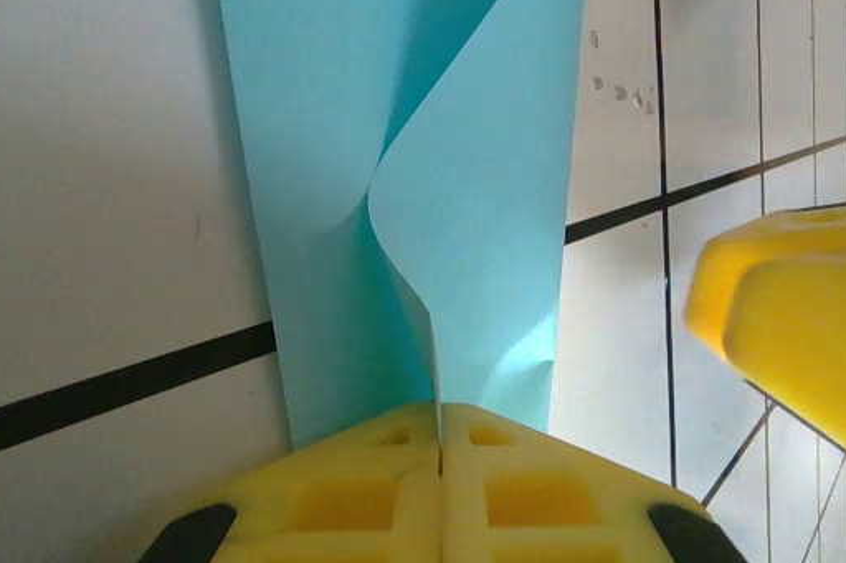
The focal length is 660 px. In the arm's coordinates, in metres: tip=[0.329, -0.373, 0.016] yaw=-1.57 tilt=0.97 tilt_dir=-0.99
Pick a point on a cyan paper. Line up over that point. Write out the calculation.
Cyan paper: pixel (397, 94)
Where the gripper would land: (396, 423)
Error right in the image ≈ -0.004 m
Error up in the image ≈ 0.049 m
Image right, in the arm's axes = (cos(yaw), sin(yaw)) = (cos(-1.57), sin(-1.57)) = (0.001, -1.000)
Image up, in the arm's axes = (-sin(yaw), cos(yaw)) = (1.000, 0.001)
Move = error right · image right + error up · image up = -0.004 · (0.001, -1.000) + 0.049 · (1.000, 0.001) = (0.049, 0.004) m
Target = tip + move = (0.329, -0.373) + (0.049, 0.004) = (0.378, -0.369) m
Distance to move = √(0.049² + 0.004²) = 0.049 m
Lined up already (within 0.02 m)? 0.049 ≥ 0.02, so no
